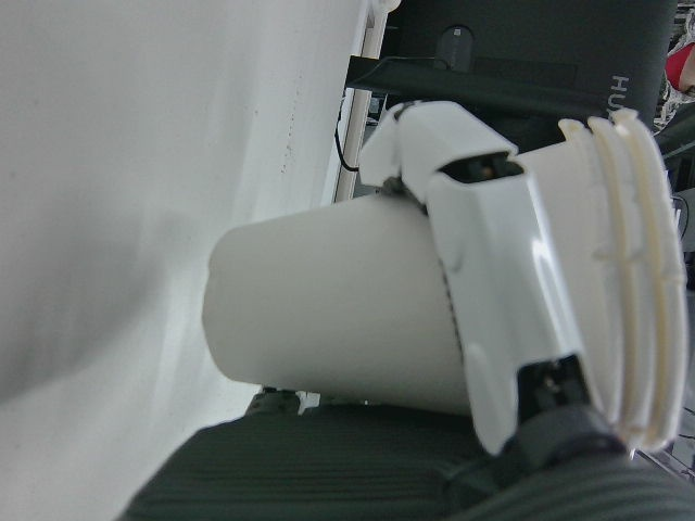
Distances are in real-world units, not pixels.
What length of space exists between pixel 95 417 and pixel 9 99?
108 mm

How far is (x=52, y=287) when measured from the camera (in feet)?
0.459

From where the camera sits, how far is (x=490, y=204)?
7.8cm

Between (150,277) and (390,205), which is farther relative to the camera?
(150,277)

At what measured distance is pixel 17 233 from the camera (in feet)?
0.406

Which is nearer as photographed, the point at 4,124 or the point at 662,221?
the point at 662,221

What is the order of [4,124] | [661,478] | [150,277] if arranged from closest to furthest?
[661,478] → [4,124] → [150,277]

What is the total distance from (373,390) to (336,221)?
0.133 feet

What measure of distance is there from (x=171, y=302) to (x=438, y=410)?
0.138 metres

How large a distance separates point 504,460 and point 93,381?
142 millimetres

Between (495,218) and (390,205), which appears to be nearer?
(495,218)

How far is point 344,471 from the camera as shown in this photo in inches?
3.22

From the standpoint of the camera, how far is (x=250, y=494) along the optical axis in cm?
7.6

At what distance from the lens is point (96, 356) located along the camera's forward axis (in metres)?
0.167

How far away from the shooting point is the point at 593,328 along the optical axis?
8.7 cm

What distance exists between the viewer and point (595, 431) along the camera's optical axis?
6.9 centimetres

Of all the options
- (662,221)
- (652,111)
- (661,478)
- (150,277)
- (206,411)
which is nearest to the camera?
(661,478)

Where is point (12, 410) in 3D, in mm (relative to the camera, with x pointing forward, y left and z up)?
(133, 89, -39)

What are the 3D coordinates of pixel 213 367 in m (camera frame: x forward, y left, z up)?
(0.278, 0.074, -0.057)

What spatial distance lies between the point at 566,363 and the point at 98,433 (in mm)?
163

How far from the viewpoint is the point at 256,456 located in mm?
87

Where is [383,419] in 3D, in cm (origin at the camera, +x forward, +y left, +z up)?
(10.9, -0.8, -3.4)

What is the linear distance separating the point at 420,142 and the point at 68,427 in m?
0.142
